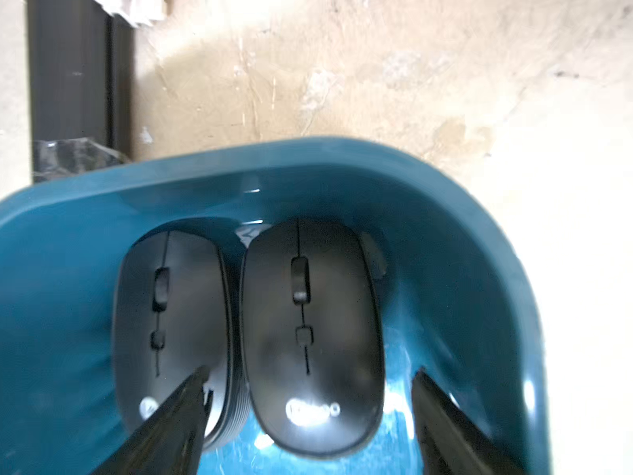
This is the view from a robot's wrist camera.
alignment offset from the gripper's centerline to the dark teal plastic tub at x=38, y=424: 4 inches to the left, then 1 inch down
